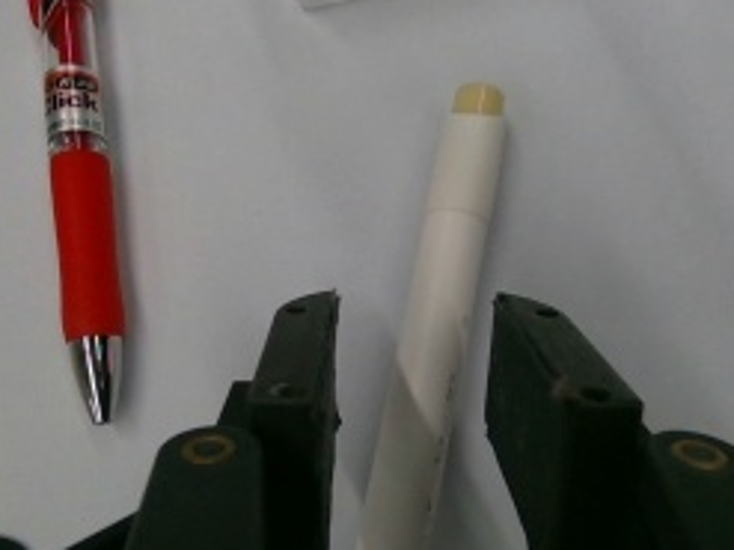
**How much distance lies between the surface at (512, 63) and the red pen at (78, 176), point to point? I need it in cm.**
Approximately 9.4 cm

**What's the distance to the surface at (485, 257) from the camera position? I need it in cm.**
Approximately 13.1 cm

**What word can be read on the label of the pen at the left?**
Click

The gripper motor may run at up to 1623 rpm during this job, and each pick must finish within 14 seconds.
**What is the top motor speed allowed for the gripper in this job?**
The gripper motor may run at up to 1623 rpm.

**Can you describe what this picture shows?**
Two dark gripper jaws are on either side of a white marker-like pen with a yellowish end, and a red pen with a silver tip lies to the left on a pale surface.

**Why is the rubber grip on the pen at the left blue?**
The grip on that pen is red, not blue.

